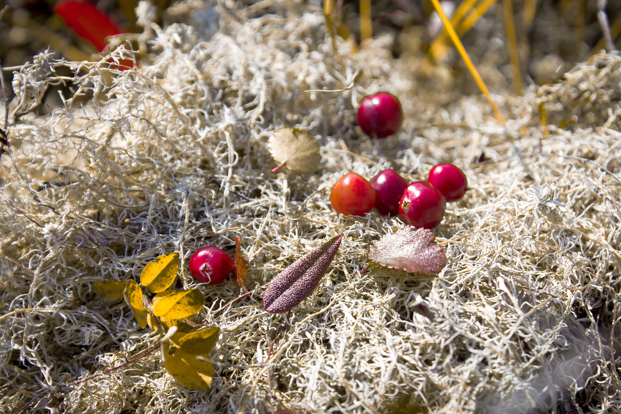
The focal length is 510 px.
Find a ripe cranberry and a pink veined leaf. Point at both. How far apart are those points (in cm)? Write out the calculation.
Ripe cranberry: at (388, 192), depth: about 8.8 cm
Pink veined leaf: at (300, 277), depth: about 8.1 cm
Difference in the image plane: about 2.0 cm
Depth difference = 8.8 - 8.1 = 0.7 cm
Straight-line distance = sqrt(difference in the image plane^2 + depth difference^2) = sqrt(2.0^2 + 0.7^2) = 2.1 cm
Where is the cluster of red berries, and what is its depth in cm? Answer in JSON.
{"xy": [400, 195], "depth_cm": 8.9}
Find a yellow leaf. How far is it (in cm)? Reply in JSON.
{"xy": [177, 304], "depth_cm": 7.7}
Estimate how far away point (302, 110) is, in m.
0.11
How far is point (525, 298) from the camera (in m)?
0.08
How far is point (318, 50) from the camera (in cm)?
11.9
